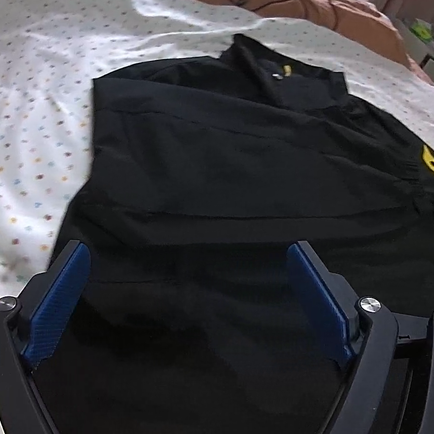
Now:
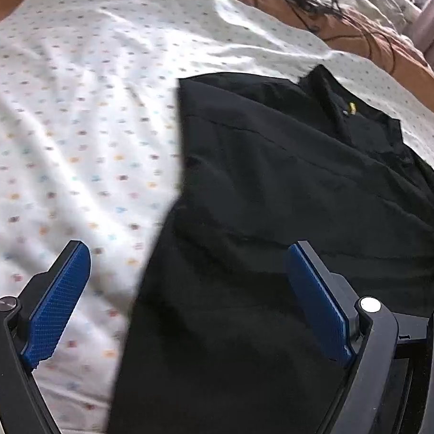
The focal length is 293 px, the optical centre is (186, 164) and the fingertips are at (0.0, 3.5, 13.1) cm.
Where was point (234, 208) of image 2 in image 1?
[138, 186]
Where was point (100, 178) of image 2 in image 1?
[20, 180]
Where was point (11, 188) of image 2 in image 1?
out of view
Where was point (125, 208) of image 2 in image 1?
[41, 203]
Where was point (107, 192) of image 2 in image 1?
[26, 191]
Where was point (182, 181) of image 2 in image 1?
[90, 171]
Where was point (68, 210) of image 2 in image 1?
out of view
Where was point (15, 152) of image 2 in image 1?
out of view
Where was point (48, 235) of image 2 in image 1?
out of view
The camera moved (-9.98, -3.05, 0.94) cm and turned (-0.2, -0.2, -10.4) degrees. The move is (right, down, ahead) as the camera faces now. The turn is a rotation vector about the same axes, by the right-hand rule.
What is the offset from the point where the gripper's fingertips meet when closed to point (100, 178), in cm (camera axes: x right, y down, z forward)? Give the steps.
Match in image 1: (20, 180)
Lens distortion: too large to triangulate
Depth by eye ≈ 28.5 cm
Right of the camera ≈ -8.6 cm
Down from the camera ≈ 1.3 cm
Offset = (right, down, depth) - fingertips = (-8.6, 1.3, 28.5) - (0.0, 3.5, 13.1) = (-8.6, -2.2, 15.4) cm
Is that point where the fingertips would close? no
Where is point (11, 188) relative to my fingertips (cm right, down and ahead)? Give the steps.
Match in image 1: out of view, so can't triangulate
Depth by eye ≈ 24.8 cm
Right of the camera ≈ -17.0 cm
Down from the camera ≈ 2.3 cm
Offset = (right, down, depth) - fingertips = (-17.0, 2.3, 24.8) - (0.0, 3.5, 13.1) = (-17.0, -1.2, 11.7) cm
Is that point where the fingertips would close? no
